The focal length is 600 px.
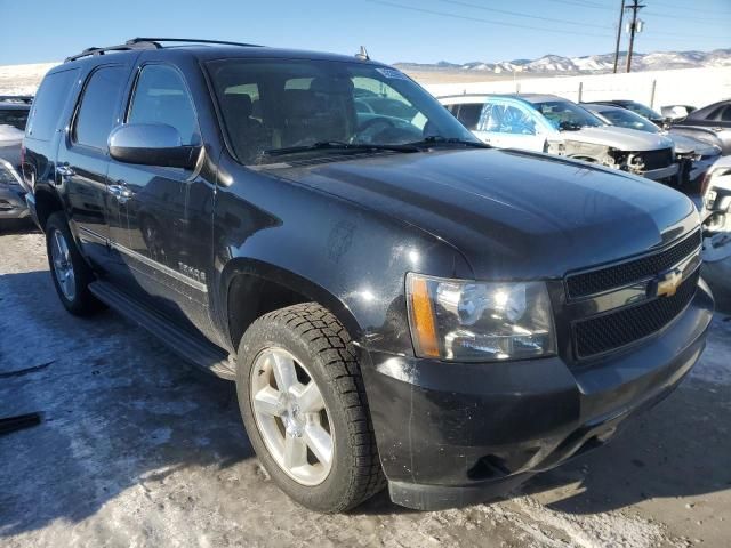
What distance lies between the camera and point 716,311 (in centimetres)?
471

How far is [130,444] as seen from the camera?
2975 millimetres

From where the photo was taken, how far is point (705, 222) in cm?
503

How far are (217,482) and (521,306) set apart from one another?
1.62 meters

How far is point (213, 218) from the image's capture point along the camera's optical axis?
2.68m

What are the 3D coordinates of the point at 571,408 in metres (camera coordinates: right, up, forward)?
(0.66, -0.43, 1.92)

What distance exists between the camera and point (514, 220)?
2.08 metres

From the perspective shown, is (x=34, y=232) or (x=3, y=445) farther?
(x=34, y=232)

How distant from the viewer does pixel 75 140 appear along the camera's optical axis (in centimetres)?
409

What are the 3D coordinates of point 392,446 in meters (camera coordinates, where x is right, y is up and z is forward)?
(0.09, -0.58, 2.03)

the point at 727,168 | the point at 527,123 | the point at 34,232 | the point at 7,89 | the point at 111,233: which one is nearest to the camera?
the point at 111,233

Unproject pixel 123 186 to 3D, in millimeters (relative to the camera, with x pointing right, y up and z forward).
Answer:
(-1351, 489, 3375)

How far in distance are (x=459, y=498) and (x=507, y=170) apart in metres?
1.43

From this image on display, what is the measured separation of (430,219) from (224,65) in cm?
165

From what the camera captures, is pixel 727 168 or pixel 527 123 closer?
pixel 727 168

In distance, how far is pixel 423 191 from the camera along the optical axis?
2.29m

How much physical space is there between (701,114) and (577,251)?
12.9 metres

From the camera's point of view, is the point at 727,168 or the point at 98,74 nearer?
the point at 98,74

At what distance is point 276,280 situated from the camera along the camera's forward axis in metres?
2.35

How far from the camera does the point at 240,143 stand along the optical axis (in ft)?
9.07

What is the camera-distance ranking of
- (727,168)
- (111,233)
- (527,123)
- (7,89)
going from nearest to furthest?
1. (111,233)
2. (727,168)
3. (527,123)
4. (7,89)

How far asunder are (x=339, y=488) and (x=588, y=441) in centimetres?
91

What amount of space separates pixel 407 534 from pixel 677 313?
4.72ft
